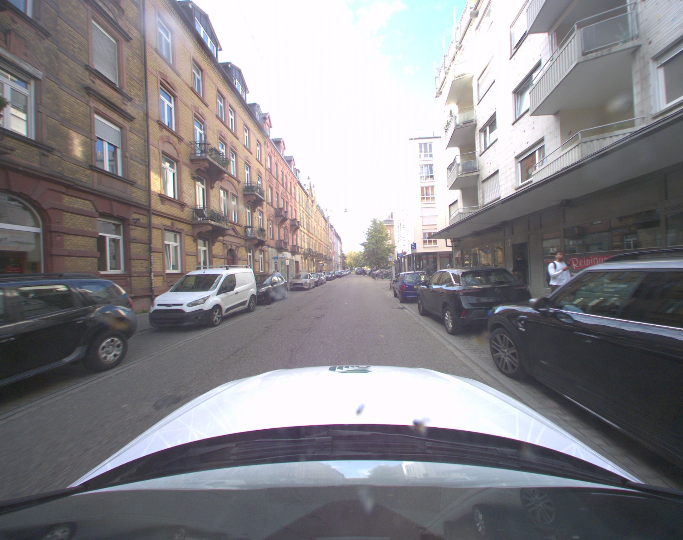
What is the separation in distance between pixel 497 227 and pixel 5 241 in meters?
17.9

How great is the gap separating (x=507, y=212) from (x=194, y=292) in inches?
473

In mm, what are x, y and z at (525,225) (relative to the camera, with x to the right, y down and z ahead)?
(7705, -1828, 10993)

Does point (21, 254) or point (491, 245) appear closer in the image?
point (21, 254)

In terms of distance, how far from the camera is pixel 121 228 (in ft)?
33.8

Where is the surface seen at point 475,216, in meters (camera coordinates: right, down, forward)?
(5.87, -2.31, 11.59)

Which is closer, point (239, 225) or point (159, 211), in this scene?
point (159, 211)

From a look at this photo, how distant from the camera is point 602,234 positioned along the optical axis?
1030 cm

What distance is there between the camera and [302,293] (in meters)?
19.0

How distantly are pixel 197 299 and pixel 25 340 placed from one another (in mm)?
3875

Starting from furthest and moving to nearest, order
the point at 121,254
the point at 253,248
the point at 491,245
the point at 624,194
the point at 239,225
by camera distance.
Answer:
the point at 253,248 > the point at 239,225 > the point at 491,245 > the point at 121,254 > the point at 624,194

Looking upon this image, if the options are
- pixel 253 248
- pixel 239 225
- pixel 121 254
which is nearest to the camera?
pixel 121 254

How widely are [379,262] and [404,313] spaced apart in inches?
1961

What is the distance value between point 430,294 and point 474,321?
2.00 meters

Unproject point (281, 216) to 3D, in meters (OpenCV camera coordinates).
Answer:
(-7.19, -5.71, 28.48)

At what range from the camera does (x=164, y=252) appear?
1213 cm

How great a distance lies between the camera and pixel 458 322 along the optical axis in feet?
18.0

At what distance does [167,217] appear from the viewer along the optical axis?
1239 cm

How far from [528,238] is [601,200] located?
3387 mm

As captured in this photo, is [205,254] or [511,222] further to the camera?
[205,254]

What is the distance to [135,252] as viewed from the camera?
10.5 m

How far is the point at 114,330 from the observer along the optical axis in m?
4.53

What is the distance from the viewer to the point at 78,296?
4.15 m
